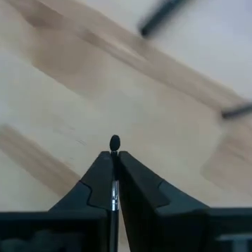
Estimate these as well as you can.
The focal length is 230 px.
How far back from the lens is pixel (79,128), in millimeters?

About 158 mm.

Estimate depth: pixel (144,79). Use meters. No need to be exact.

About 0.16 m.

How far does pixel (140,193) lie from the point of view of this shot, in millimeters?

About 70 mm.

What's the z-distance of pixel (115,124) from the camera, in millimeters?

About 159 mm.

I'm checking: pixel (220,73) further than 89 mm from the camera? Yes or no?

Yes.

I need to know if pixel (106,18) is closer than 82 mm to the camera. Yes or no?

No.

